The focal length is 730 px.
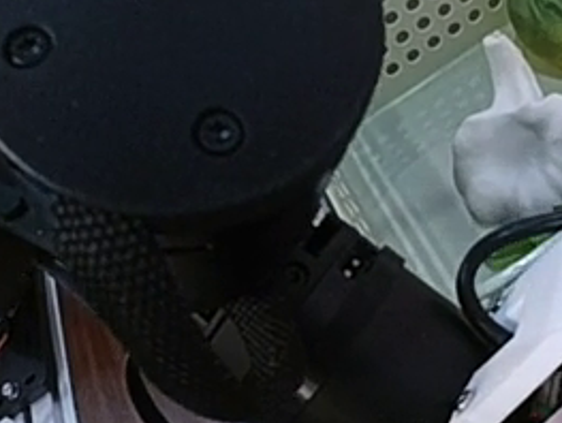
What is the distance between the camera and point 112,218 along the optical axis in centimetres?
8.4

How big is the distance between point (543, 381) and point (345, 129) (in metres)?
0.073

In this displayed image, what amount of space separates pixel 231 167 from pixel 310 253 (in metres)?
0.072

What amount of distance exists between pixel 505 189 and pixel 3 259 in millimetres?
243

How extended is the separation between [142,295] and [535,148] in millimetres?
271

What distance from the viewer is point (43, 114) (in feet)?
0.275

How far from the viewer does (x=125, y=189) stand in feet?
0.271

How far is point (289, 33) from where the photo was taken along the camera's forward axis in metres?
0.092

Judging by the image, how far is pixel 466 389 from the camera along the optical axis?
0.142 metres

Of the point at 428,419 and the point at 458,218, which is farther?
the point at 458,218

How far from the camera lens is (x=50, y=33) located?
0.286 ft

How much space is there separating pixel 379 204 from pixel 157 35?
31.9cm

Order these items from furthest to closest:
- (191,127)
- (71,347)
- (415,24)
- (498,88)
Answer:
(71,347) > (415,24) > (498,88) > (191,127)

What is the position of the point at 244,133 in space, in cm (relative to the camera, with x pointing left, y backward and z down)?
(0.4, -8.6, -0.9)

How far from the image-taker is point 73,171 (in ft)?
0.270

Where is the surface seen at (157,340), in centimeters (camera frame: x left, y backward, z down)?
(1.8, -10.5, 1.9)

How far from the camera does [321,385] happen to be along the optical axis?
0.149m

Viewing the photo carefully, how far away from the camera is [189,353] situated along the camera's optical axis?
110 mm

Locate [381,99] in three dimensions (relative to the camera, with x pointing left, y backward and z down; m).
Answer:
(-0.061, -0.434, -0.068)

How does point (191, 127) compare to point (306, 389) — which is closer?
point (191, 127)

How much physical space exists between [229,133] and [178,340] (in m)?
0.036

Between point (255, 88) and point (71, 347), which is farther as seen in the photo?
point (71, 347)

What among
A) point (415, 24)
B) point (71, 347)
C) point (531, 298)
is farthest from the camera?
point (71, 347)
